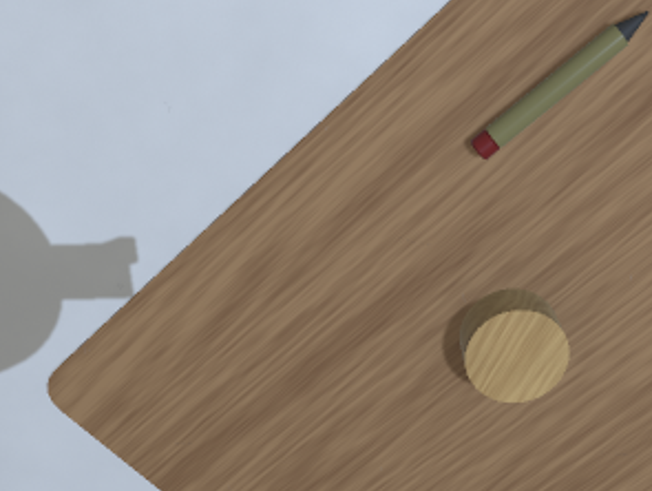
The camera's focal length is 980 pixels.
What's the z-distance of the cylinder at [513, 346] from the camera (centimeters)? Roughly is fine. Leave out the unit. Answer: 43
Where along the depth axis is the pen at [555, 87], counting from the camera (centimeters)? Roughly is fine. Leave out the unit. Answer: 41
So how far away from us is the spot at [460, 463] in this picture (centimeters)? Roughly is fine. Leave out the unit. Answer: 49
How far back from the lens is the spot at [631, 12] (centimeters)? Roughly is fine. Leave out the unit. Answer: 41
What's the depth to the spot at [463, 332] (centimeters)? Roughly is fine. Leave out the unit. Answer: 45
Next: the spot at [18, 447] or the spot at [32, 7], which is closer to the camera? Answer: spot at [32, 7]
depth from camera for the spot at [65, 408]
Answer in centimeters. Roughly is fine. Leave out the unit. Answer: 48
